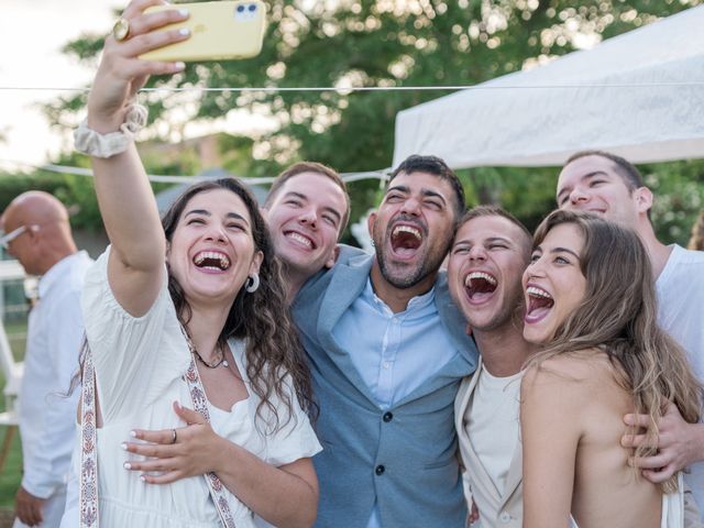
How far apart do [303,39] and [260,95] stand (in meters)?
1.37

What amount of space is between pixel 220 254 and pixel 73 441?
230 cm

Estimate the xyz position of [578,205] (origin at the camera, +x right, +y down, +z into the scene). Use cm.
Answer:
(90, -23, 320)

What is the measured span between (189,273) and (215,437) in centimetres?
46

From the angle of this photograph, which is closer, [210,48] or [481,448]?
[210,48]

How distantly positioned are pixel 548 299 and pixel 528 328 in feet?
0.39

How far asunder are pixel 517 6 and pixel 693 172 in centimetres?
470

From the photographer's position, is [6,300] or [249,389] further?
[6,300]

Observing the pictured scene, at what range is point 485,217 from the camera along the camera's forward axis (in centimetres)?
296

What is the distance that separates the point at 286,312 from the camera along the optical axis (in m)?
2.59

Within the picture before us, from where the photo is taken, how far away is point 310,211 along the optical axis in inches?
129

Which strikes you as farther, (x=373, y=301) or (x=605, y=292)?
(x=373, y=301)

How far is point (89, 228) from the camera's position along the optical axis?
79.8 feet

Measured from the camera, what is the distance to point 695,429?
234cm

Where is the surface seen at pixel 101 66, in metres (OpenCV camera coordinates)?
(-0.47, -0.37, 1.53)

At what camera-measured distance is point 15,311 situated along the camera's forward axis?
68.7ft

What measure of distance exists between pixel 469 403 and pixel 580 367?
76 centimetres

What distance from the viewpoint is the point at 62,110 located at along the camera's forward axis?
13.6 metres

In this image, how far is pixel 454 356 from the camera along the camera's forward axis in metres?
2.86

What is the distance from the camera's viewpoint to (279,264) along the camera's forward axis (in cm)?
260

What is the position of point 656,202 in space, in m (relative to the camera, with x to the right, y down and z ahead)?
(5.66, -1.14, 14.96)

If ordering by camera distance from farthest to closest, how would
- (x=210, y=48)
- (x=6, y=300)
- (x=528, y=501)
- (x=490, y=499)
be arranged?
(x=6, y=300), (x=490, y=499), (x=528, y=501), (x=210, y=48)

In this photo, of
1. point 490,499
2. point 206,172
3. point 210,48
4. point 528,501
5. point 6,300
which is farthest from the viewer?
point 6,300
